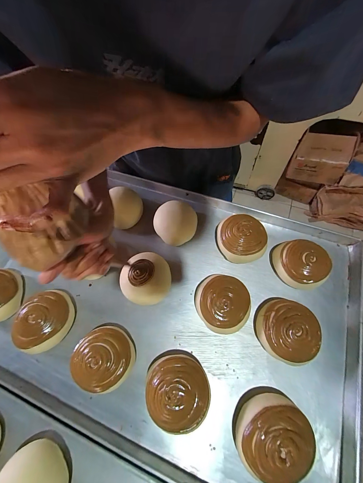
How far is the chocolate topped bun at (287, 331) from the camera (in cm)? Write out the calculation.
Edges: (254, 331), (321, 331)
True size ≈ 11.1 cm
Apparent size = 321 − 254 = 67 px
Focal length ≈ 210 px
Depth = focal length × true size ÷ apparent size = 210 × 11.1 ÷ 67 = 34.8 cm
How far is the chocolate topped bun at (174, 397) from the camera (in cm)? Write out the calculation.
Edges: (178, 349), (178, 434)
True size ≈ 12.6 cm
Apparent size = 434 − 349 = 85 px
Depth = focal length × true size ÷ apparent size = 210 × 12.6 ÷ 85 = 31.1 cm
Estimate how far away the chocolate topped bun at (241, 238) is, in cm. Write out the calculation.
Edges: (215, 238), (267, 238)
True size ≈ 10.5 cm
Apparent size = 267 − 215 = 52 px
Depth = focal length × true size ÷ apparent size = 210 × 10.5 ÷ 52 = 42.4 cm
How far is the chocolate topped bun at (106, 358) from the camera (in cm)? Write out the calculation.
Edges: (105, 323), (105, 393)
True size ≈ 11.1 cm
Apparent size = 393 − 323 = 70 px
Depth = focal length × true size ÷ apparent size = 210 × 11.1 ÷ 70 = 33.3 cm
